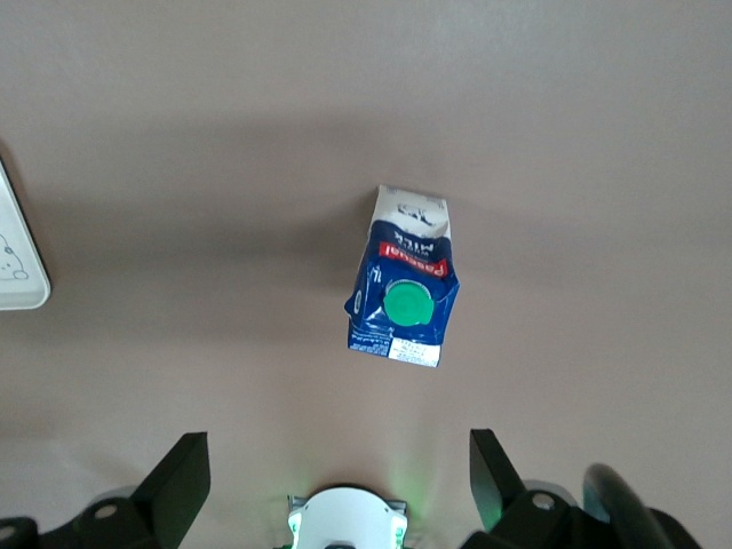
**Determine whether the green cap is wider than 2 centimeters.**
Yep

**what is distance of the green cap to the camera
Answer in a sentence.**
That's 31.6 centimeters.

